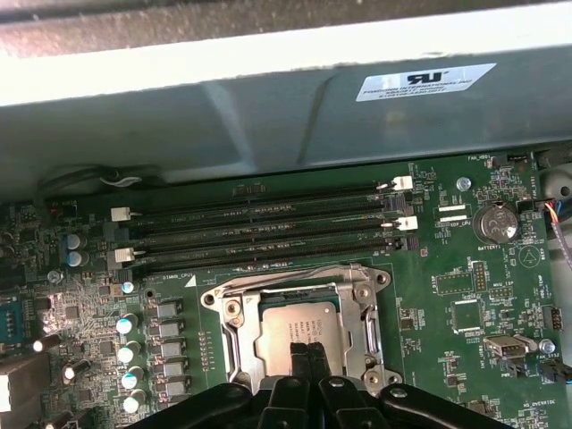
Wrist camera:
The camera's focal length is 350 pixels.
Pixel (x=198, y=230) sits 7 in from the camera.
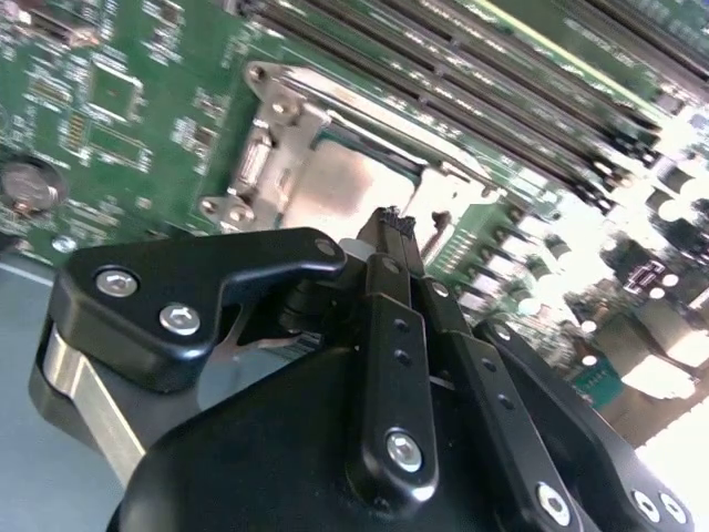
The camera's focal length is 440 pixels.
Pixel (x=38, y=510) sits 5 in from the camera.
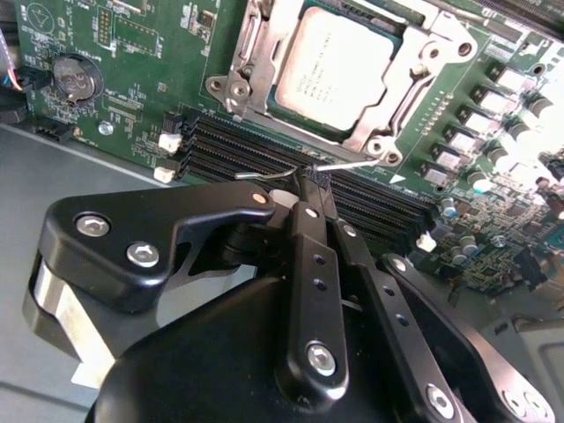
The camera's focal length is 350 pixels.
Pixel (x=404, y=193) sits 7 in from the camera.
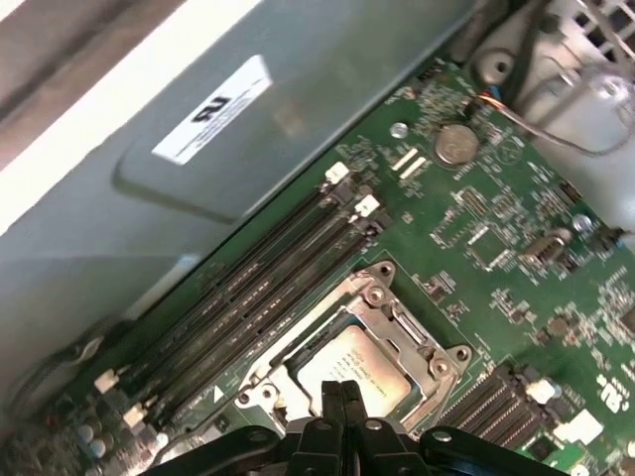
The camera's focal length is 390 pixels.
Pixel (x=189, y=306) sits 8 in from the camera.
